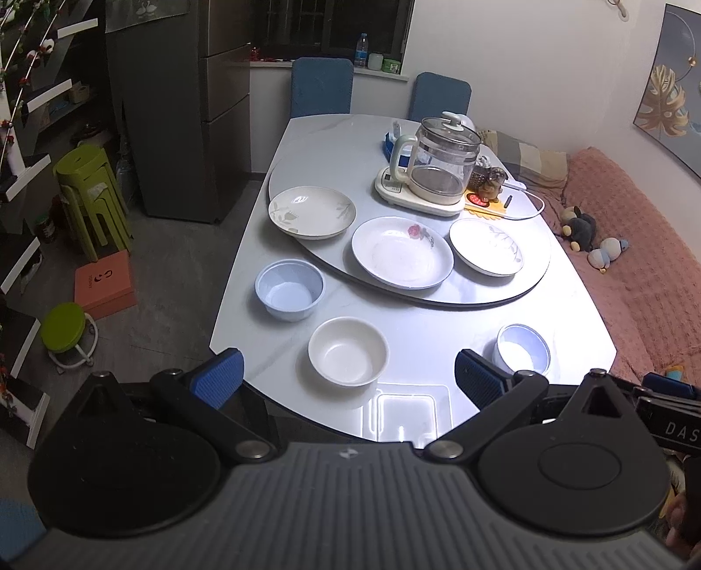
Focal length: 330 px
Edge to edge, the white bowl near <348, 356> spans one hundred twenty-two millimetres.
From the dark fridge near <175, 110> to the white bowl near <348, 356> it is one thousand five hundred sixty-two millimetres.
Depth comparison of the grey turntable near <333, 149> and the pale blue bowl near <290, 290>: the farther is the grey turntable.
From the lens, the dark fridge near <175, 110> is about one thousand three hundred fifty-eight millimetres away.
